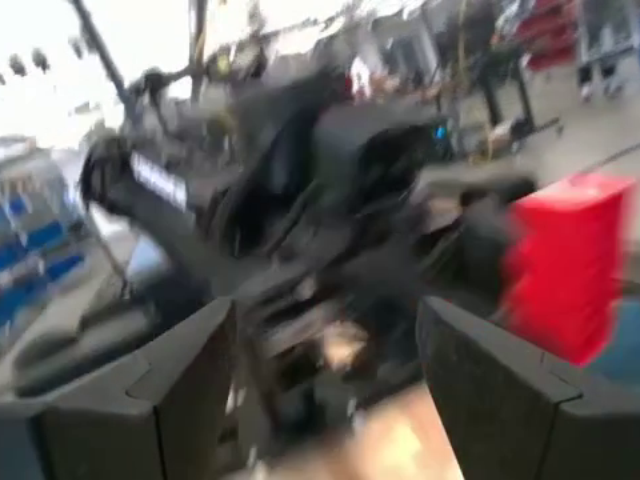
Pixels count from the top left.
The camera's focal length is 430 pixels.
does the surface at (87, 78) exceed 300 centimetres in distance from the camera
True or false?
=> True.
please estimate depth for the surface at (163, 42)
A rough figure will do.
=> It's about 368 centimetres away.
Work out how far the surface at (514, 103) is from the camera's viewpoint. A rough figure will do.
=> It's about 443 centimetres away.
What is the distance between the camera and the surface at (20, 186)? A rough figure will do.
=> Close to 408 centimetres.
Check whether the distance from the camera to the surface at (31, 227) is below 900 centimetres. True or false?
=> True.
